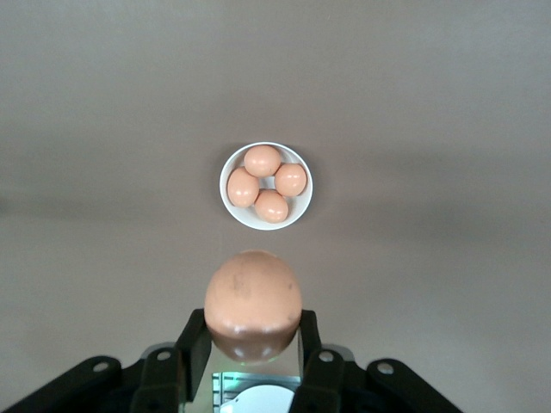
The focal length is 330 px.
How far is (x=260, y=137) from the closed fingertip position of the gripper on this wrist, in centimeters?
32.5

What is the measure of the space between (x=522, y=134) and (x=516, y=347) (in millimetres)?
377

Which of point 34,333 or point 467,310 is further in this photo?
point 34,333

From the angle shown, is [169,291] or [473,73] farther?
[169,291]

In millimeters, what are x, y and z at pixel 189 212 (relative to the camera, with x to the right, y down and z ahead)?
(-131, 8, 495)

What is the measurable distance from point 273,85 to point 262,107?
0.031m

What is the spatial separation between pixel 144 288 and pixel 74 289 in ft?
0.395

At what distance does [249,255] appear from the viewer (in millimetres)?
158

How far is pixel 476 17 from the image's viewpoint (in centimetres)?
38.7

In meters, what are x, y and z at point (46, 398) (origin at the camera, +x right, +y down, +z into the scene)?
(-0.066, 0.054, 0.094)

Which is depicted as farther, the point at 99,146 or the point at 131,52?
the point at 99,146

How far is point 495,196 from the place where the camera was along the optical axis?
471 mm

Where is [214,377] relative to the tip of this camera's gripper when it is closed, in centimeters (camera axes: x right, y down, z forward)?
(-10.7, 25.8, 45.7)

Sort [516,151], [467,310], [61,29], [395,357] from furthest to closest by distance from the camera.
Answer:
[395,357] → [467,310] → [516,151] → [61,29]

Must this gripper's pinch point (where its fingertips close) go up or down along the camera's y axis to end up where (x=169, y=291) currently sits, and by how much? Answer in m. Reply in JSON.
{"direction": "down", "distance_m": 0.078}

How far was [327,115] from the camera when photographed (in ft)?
1.429

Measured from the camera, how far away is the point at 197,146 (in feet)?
1.497

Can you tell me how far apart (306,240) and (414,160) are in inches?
7.54

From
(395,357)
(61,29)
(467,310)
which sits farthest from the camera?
(395,357)

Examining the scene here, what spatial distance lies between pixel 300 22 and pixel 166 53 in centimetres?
16.9

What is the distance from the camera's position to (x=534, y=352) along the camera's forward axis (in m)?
0.577

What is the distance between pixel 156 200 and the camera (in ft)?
1.606

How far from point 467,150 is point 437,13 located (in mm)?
176

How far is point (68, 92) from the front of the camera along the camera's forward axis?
43.4 centimetres

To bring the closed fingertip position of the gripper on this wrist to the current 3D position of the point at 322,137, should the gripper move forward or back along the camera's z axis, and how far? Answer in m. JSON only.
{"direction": "forward", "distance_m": 0.283}

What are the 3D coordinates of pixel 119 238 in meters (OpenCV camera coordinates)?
(-0.247, 0.048, 0.516)

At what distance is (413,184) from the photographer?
0.468m
